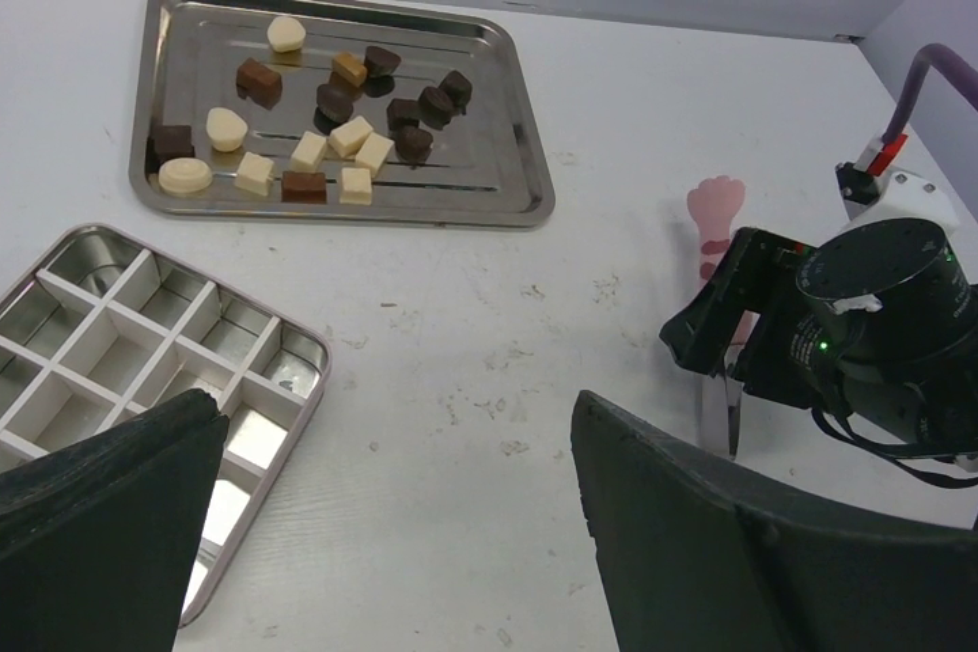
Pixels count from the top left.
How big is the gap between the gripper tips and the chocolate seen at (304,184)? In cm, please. 34.9 centimetres.
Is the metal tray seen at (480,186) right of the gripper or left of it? Right.
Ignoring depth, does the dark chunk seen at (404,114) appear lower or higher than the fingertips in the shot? Higher.
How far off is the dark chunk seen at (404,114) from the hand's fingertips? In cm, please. 42.8 centimetres.
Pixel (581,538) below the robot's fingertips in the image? Yep.
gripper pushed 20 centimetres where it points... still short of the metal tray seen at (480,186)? Yep.
